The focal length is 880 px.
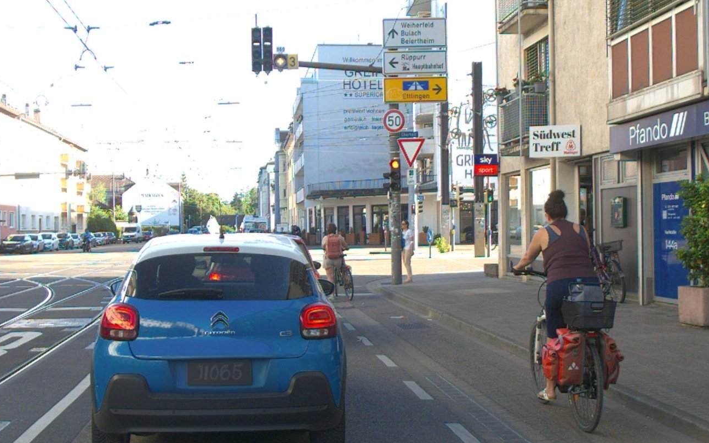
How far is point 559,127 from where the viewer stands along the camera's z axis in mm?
17938

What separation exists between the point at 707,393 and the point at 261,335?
4.18 meters

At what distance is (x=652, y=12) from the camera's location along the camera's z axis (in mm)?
13430

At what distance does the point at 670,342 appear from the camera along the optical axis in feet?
34.1

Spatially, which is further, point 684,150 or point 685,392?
point 684,150

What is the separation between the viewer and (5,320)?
14.9 metres

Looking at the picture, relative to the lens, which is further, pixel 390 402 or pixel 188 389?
pixel 390 402

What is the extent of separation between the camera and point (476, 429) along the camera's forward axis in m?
7.02

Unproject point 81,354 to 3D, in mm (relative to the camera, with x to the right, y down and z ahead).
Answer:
(-3427, 1585, 10953)

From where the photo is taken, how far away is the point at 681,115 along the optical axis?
42.3 feet

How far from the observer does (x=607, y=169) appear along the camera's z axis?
16984mm

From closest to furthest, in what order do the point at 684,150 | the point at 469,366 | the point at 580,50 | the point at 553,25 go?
the point at 469,366
the point at 684,150
the point at 580,50
the point at 553,25

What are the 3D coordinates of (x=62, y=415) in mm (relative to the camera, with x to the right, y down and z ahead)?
(-2424, 1540, 7247)

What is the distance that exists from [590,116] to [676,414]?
435 inches

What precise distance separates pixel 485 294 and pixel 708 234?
6392 millimetres

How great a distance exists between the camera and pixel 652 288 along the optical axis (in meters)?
15.0

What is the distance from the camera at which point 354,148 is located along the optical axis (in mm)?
74379

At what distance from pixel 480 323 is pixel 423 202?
180 feet

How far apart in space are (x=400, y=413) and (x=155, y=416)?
2659 mm

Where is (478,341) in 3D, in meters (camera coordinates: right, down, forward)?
(1.69, 1.56, 12.18)

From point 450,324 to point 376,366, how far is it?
175 inches

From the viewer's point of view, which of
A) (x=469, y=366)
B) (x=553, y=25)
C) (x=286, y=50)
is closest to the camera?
(x=469, y=366)

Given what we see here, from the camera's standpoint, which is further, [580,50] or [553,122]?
[553,122]
